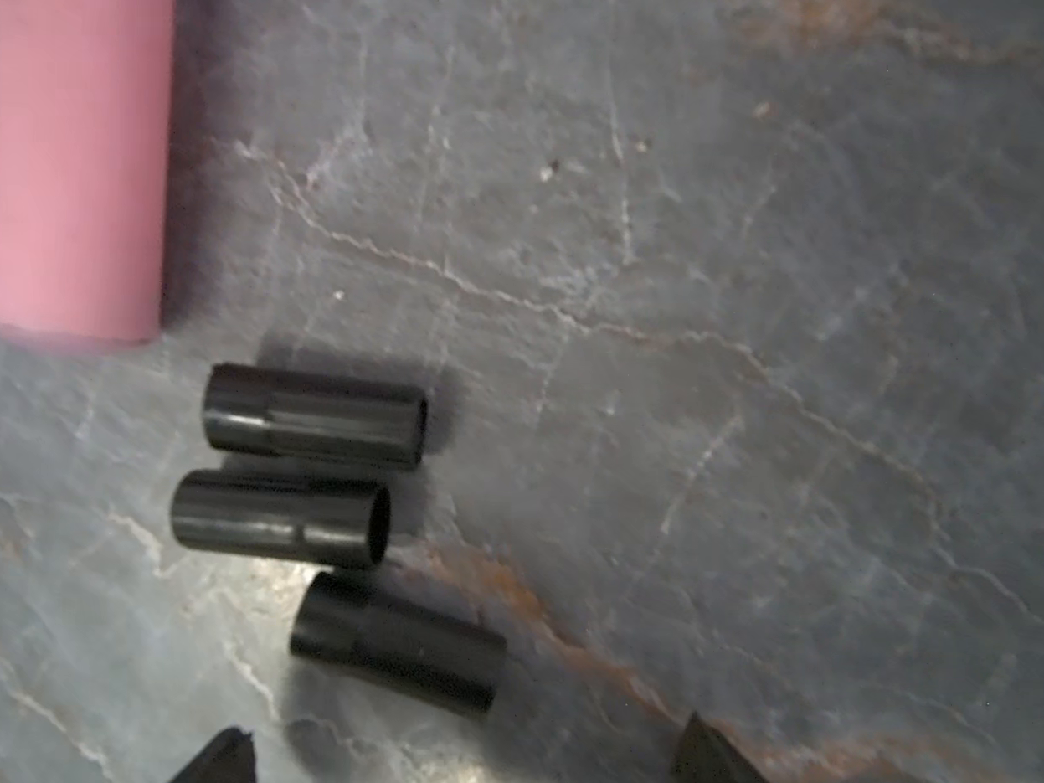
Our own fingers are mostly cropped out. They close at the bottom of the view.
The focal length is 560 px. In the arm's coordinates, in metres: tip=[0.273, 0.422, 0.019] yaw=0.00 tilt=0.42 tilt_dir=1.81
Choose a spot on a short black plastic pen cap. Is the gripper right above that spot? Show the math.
Short black plastic pen cap: pixel (398, 643)
Spot straight below the gripper: (467, 747)
Offset right in the picture ~ -0.010 m
Offset up in the picture ~ 0.021 m
Picture right, in the arm's axes = (cos(yaw), sin(yaw)) = (cos(0.00), sin(0.00)) = (1.000, 0.000)
Picture up, in the arm's axes = (-sin(yaw), cos(yaw)) = (0.000, 1.000)
Move = offset right * picture right + offset up * picture up = -0.010 * (1.000, 0.000) + 0.021 * (0.000, 1.000) = (-0.010, 0.021) m
Target = tip + move = (0.273, 0.422) + (-0.010, 0.021) = (0.263, 0.443) m
Length of the move = sqrt((-0.010)**2 + 0.021**2) = 0.023 m
Lined up (within 0.02 m)? 0.023 >= 0.02, so no
